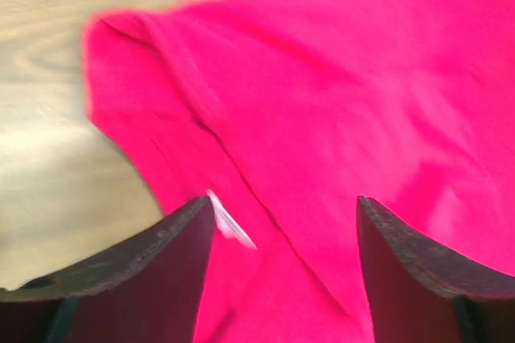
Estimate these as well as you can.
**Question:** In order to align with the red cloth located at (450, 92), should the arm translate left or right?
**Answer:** right

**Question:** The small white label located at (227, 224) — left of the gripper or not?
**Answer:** yes

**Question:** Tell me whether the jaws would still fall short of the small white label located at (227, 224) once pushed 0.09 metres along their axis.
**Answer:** no

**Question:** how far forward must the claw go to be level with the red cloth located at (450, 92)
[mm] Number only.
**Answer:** 149

